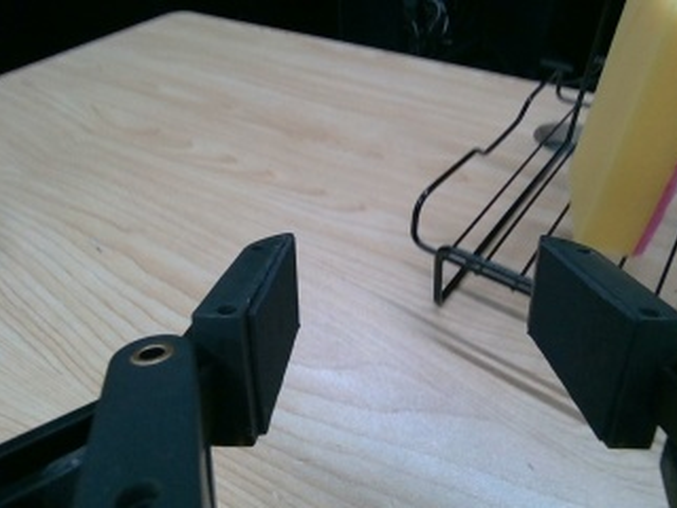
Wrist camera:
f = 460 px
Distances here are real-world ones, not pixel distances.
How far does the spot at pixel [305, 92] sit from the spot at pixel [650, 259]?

12.6 inches

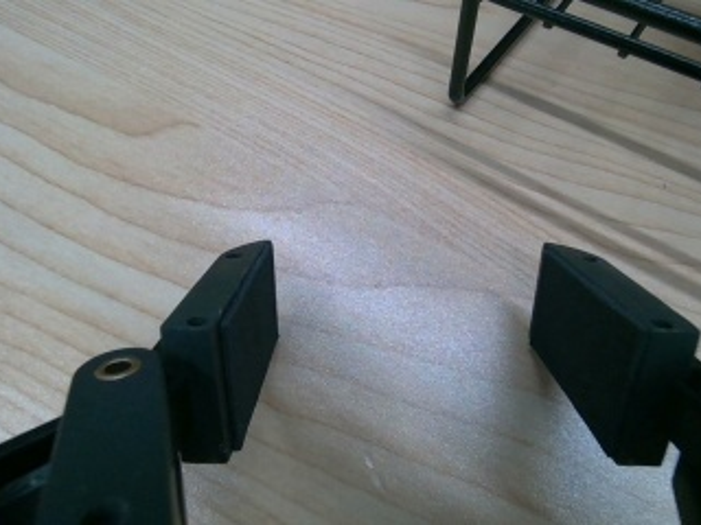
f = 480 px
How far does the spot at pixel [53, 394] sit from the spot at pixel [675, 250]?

5.8 inches

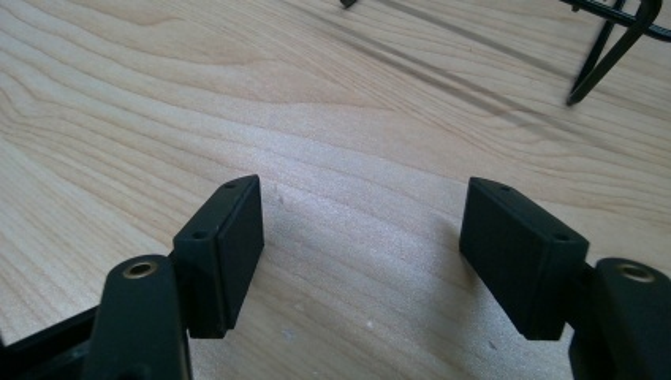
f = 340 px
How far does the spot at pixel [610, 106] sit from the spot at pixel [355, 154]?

4.1 inches

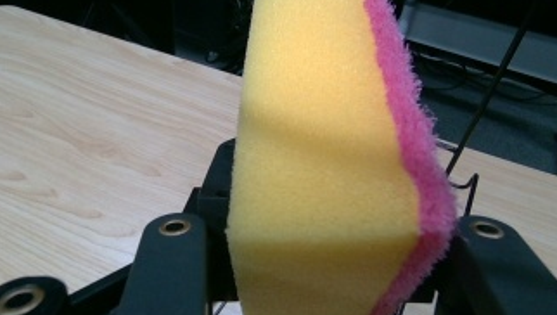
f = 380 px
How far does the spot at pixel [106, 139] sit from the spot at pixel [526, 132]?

65.2 inches

